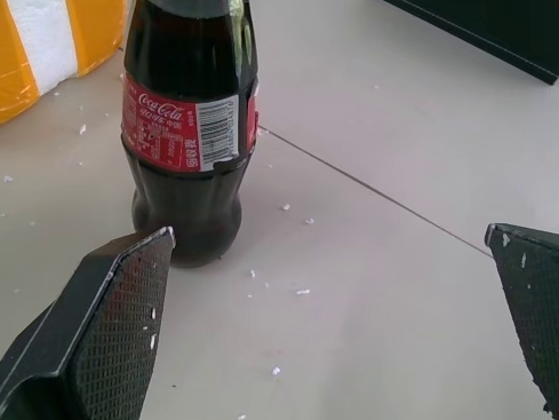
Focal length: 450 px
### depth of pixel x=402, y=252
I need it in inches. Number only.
11.6

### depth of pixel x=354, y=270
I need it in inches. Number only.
10.9

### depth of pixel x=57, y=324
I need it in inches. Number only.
2.4

